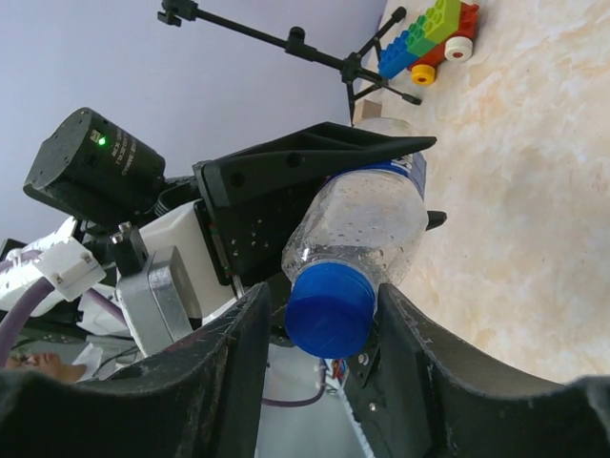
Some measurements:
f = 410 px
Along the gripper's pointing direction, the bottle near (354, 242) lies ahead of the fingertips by 2.2cm.
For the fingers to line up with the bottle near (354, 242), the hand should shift 1.1cm to the right.
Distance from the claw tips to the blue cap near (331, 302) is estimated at 1.6cm.
